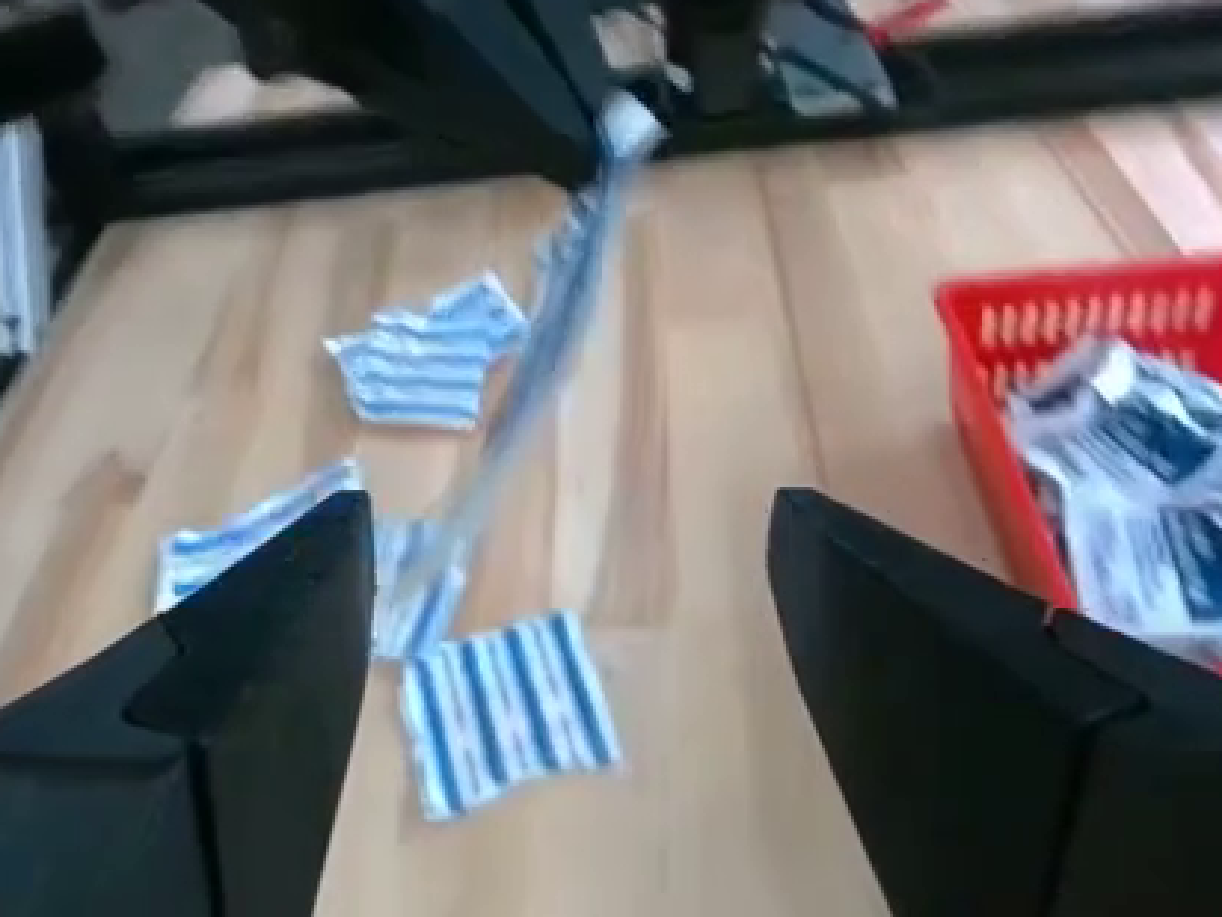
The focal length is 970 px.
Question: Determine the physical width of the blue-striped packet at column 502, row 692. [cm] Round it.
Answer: 6

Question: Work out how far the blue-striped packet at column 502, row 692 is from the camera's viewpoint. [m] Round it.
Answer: 0.31

